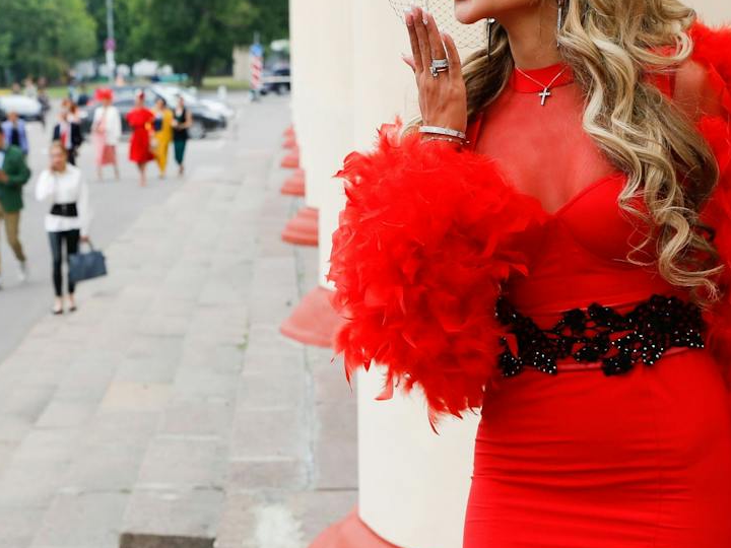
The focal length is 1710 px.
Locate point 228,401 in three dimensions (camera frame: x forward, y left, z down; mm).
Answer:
(9828, 786, 735)

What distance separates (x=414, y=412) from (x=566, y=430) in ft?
6.77

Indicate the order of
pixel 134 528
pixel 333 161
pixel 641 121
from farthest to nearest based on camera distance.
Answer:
1. pixel 333 161
2. pixel 134 528
3. pixel 641 121

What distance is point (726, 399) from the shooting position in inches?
103

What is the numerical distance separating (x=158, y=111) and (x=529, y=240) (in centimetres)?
4128

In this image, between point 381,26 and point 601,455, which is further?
point 381,26

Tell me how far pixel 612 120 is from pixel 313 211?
14652mm

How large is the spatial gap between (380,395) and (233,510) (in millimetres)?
3970

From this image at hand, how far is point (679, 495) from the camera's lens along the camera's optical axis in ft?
8.34

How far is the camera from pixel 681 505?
254 centimetres

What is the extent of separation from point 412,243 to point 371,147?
112cm

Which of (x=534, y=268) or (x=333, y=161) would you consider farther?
(x=333, y=161)

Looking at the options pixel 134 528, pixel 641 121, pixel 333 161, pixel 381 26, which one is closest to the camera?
pixel 641 121

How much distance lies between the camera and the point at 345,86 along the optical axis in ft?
34.4

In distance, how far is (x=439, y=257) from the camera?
2.44 metres

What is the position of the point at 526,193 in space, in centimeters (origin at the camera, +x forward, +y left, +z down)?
(252, -23, -12)

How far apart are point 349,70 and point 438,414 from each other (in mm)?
8604

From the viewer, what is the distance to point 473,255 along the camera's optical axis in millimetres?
2442

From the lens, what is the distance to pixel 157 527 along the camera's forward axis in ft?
21.6

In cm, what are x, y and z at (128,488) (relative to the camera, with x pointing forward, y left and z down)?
(829, 116, 105)

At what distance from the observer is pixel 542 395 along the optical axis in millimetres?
2557

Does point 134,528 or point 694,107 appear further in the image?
point 134,528

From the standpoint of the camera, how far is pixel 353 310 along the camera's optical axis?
8.30ft
